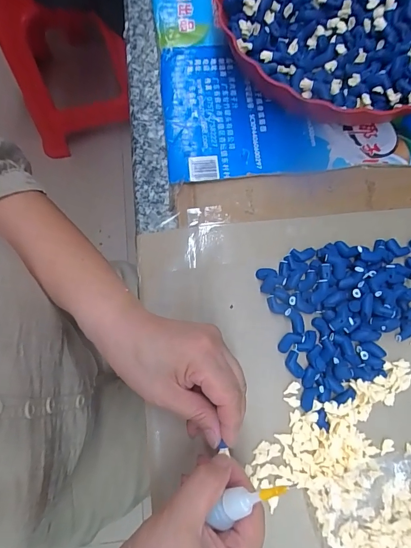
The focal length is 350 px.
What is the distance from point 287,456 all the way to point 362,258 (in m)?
0.169

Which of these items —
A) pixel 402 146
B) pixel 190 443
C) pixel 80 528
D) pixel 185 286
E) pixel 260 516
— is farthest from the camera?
pixel 80 528

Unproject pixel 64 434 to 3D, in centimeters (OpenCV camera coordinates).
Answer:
(-11.4, 13.1, 27.2)

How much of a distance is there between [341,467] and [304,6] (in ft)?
1.302

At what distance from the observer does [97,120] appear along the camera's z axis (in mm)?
1145

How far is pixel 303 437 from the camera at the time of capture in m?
0.256

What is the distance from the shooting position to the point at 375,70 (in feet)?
1.058

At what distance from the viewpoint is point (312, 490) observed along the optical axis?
0.246 metres

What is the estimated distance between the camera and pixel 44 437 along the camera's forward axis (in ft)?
0.762

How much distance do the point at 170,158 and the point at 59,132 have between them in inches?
39.41

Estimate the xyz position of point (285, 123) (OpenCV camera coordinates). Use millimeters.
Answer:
(75, -137, 341)

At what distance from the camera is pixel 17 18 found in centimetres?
88.9

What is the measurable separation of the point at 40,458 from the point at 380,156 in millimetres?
370

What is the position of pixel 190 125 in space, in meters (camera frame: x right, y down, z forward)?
(-0.013, -0.135, 0.338)

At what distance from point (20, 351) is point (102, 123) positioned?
3.531ft

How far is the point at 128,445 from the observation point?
36.3cm

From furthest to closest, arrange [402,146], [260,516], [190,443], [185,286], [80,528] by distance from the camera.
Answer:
1. [80,528]
2. [402,146]
3. [185,286]
4. [190,443]
5. [260,516]

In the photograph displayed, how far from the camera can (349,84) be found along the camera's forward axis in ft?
1.078

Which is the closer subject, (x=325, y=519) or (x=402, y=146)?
(x=325, y=519)

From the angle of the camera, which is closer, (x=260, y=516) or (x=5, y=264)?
(x=260, y=516)

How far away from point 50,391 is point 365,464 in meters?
0.241

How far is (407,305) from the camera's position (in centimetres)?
28.8
